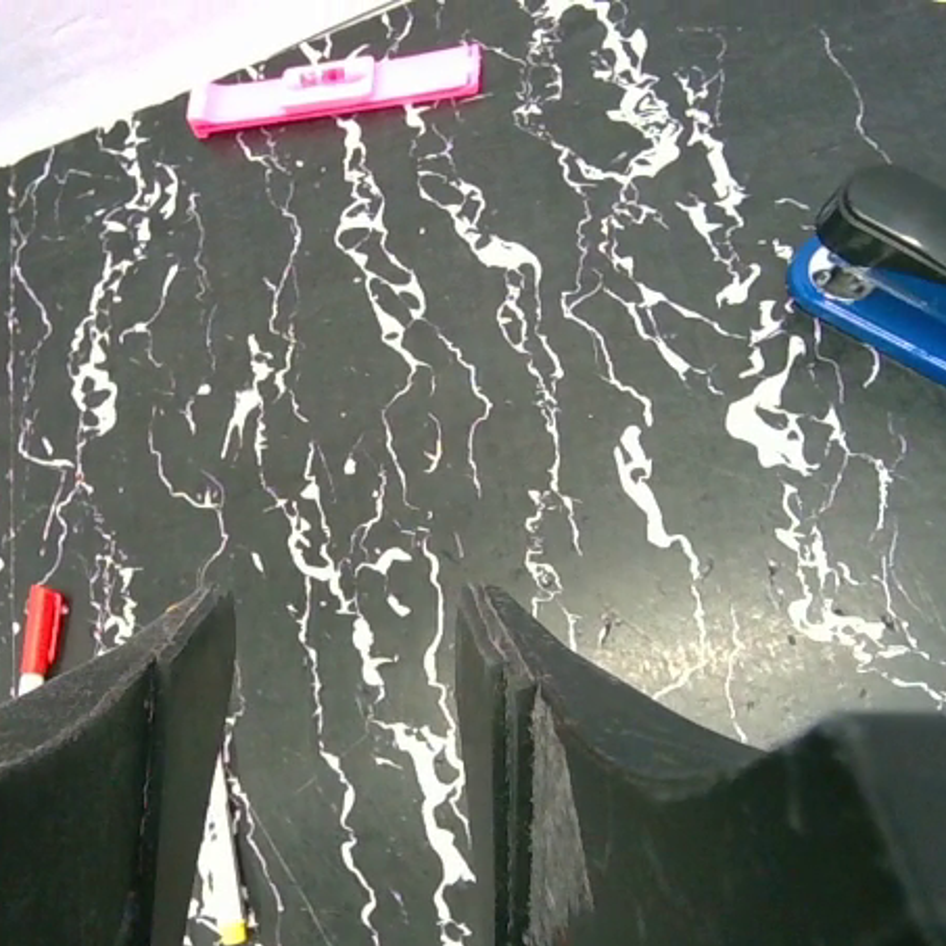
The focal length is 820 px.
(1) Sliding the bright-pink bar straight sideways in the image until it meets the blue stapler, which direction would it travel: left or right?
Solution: right
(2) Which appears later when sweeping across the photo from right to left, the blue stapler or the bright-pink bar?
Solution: the bright-pink bar
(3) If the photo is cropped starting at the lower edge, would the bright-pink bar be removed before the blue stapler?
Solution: no
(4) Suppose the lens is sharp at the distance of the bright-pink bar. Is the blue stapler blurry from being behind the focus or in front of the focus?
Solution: in front of the focus
